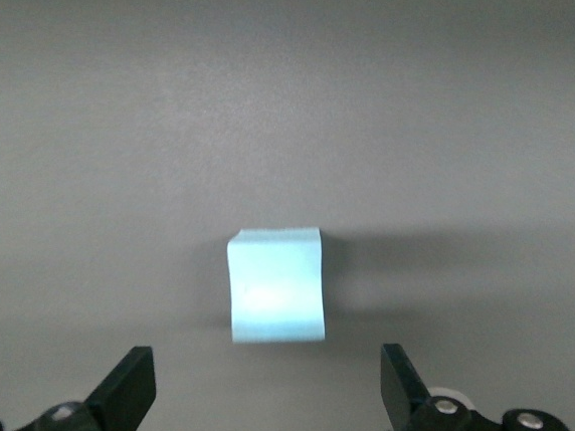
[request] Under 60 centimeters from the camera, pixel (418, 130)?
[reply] yes
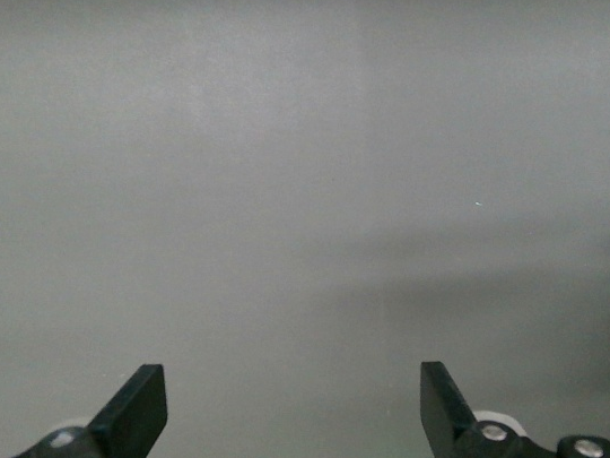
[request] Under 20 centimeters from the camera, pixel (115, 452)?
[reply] yes
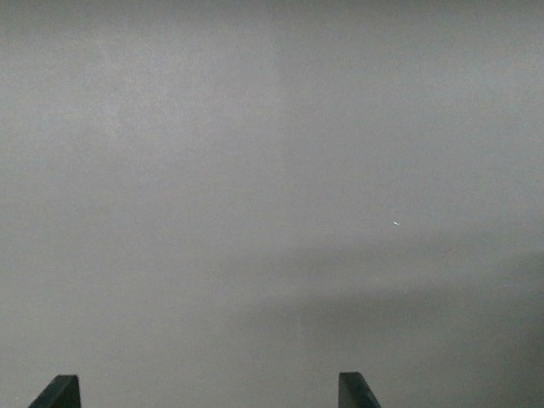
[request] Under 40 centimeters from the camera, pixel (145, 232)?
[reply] no
